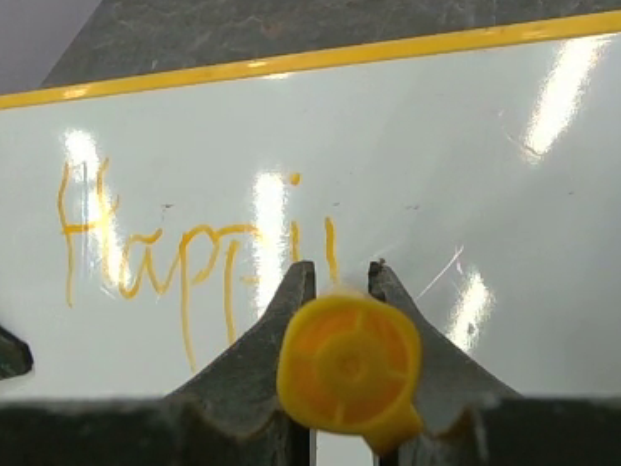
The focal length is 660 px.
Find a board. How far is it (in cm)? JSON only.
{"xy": [608, 196], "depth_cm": 18.0}
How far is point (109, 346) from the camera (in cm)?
26.9
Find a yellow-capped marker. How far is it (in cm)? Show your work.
Pixel: (350, 347)
Edges: (284, 341), (414, 390)
Apparent span = sqrt((414 - 284)**2 + (390 - 341)**2) = 139 px
Real span ~ 1.7 cm
Distance = focal length * real span / apparent span = 660 * 1.7 / 139 = 8.1 cm
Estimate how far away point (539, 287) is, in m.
0.191
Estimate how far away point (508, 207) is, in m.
0.192
